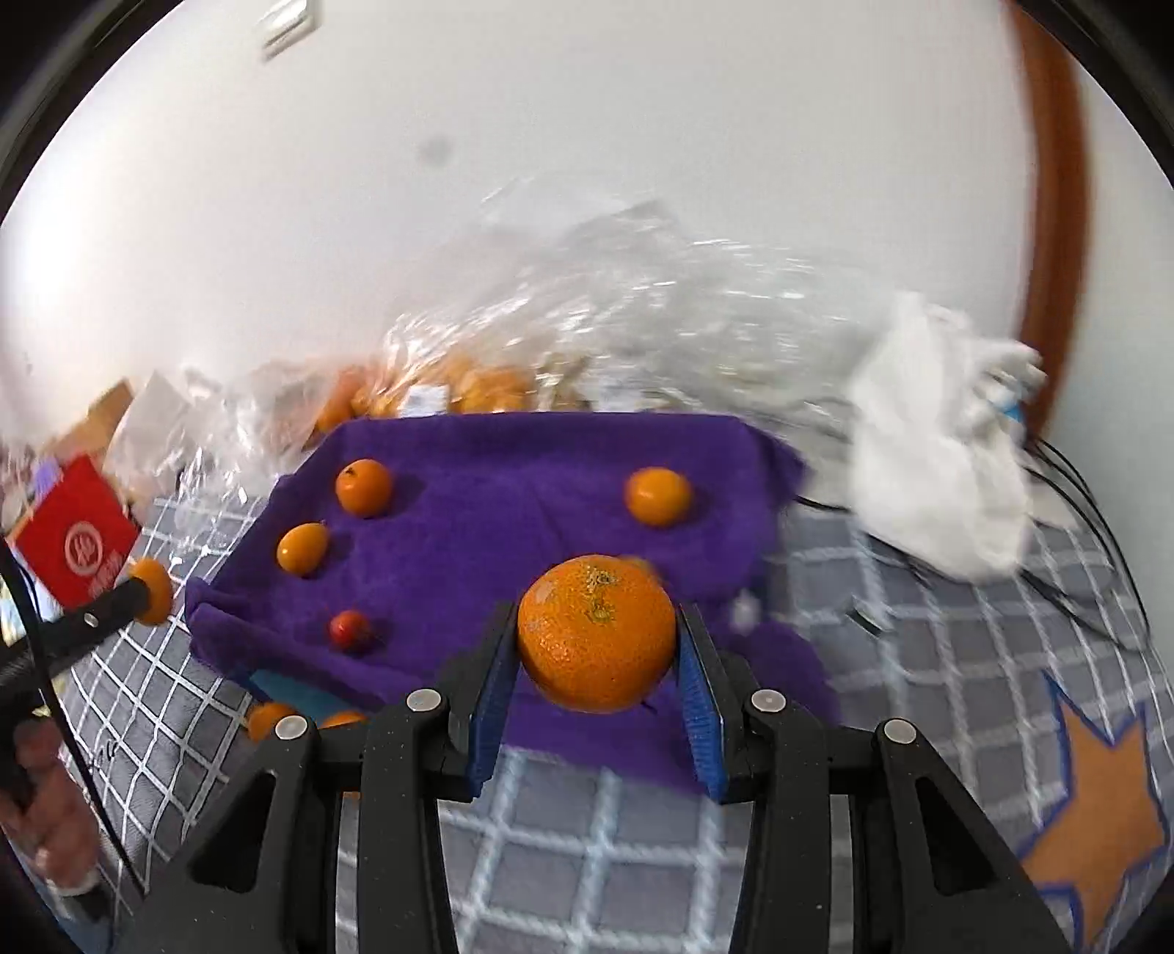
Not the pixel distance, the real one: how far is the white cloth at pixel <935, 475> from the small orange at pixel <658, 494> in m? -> 0.155
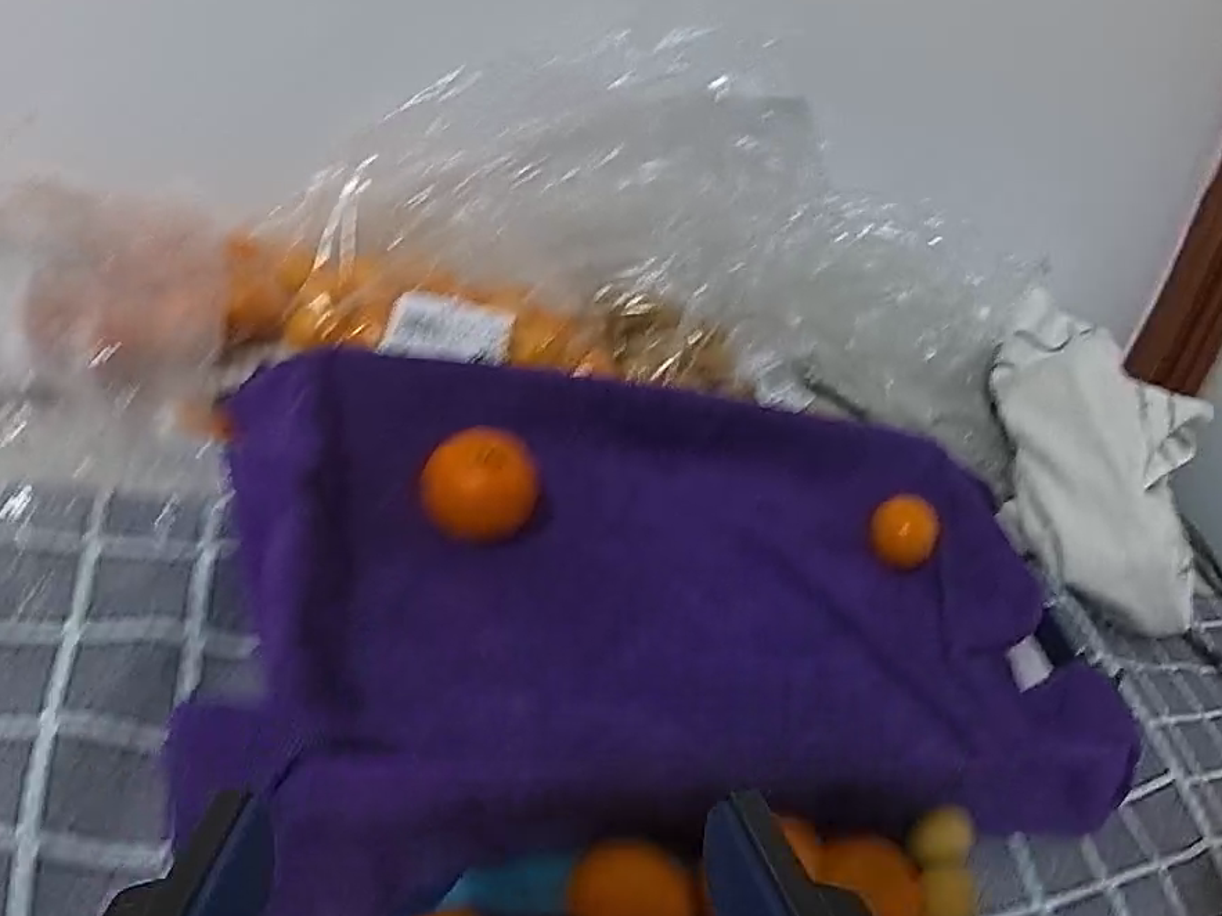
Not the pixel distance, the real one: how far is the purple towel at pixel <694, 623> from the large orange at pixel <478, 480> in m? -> 0.098
